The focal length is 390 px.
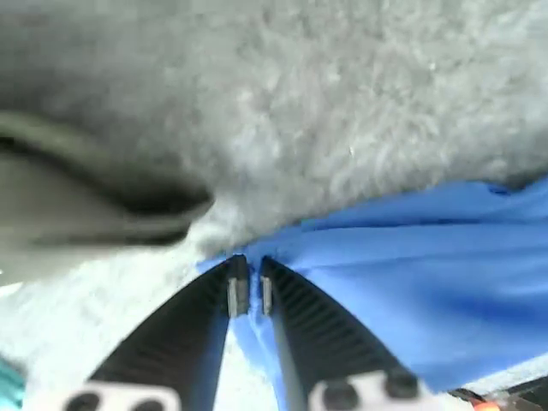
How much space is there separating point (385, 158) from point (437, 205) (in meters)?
0.024

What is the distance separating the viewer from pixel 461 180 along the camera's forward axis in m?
0.137

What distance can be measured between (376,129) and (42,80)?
0.306 feet

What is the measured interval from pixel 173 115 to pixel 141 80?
0.012 meters

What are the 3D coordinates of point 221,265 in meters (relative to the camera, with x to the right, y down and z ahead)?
(-0.016, 0.019, 0.125)

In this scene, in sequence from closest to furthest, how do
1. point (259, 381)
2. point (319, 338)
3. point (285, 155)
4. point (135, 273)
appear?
point (319, 338), point (285, 155), point (135, 273), point (259, 381)

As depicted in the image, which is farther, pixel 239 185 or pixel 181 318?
pixel 239 185

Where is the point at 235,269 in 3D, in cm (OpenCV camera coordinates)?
(-1.1, 2.0, 12.2)

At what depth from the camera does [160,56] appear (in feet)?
0.318

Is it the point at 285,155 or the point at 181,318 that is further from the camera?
the point at 285,155

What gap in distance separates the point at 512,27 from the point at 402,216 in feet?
0.206

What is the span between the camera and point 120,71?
0.321 feet

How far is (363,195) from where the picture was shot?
0.136 meters

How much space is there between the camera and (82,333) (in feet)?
0.542

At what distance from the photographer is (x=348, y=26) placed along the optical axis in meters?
0.098

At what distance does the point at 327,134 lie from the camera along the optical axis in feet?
0.392

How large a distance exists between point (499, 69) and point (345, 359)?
0.093 meters

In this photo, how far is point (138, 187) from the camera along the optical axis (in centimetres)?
11.4

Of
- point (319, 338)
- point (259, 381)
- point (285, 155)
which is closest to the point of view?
point (319, 338)

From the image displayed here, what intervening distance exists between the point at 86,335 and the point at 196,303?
0.088 metres

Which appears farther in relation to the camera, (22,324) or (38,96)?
(22,324)

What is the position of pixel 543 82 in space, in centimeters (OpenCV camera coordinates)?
(8.3, -3.8, 11.8)

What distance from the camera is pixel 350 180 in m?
0.133
